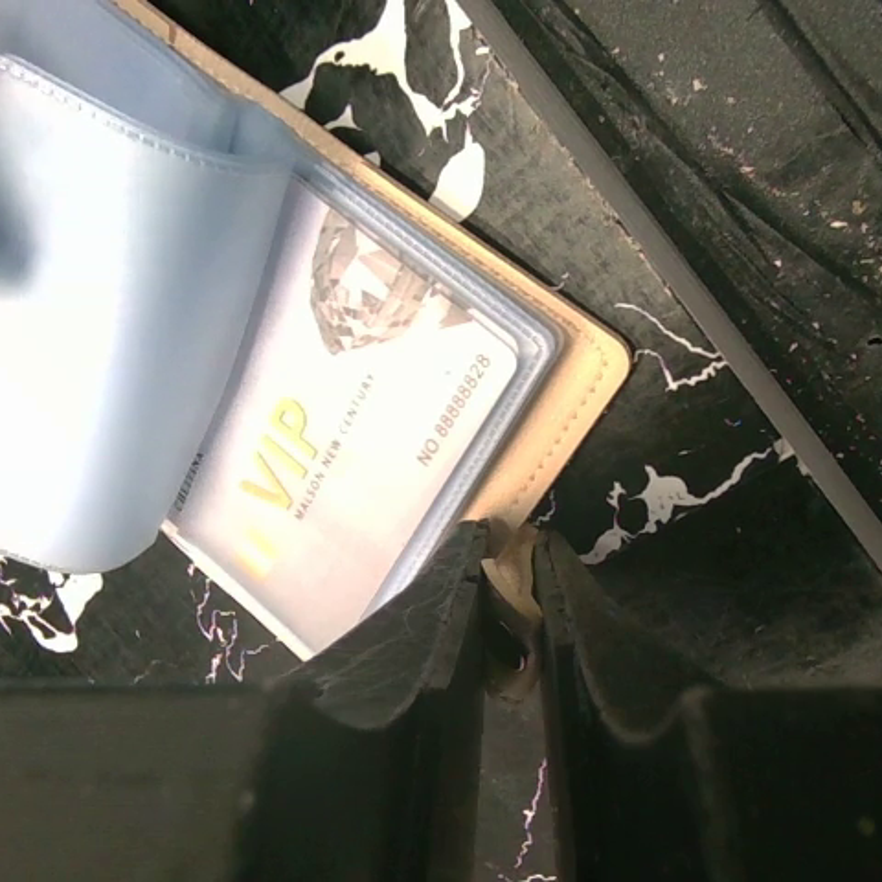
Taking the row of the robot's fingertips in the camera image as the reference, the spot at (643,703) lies below it.
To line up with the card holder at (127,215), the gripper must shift left.
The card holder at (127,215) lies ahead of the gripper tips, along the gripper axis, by 0.025 m.
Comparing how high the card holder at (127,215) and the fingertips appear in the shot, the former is higher.
